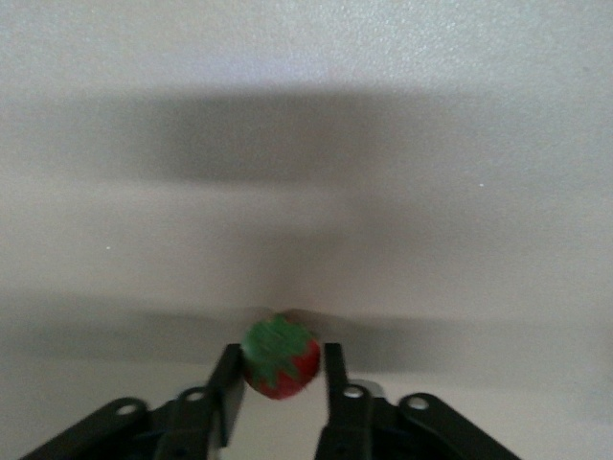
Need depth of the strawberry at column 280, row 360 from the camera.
Approximately 13.8 cm

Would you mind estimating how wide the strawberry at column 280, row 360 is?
Approximately 3.1 cm

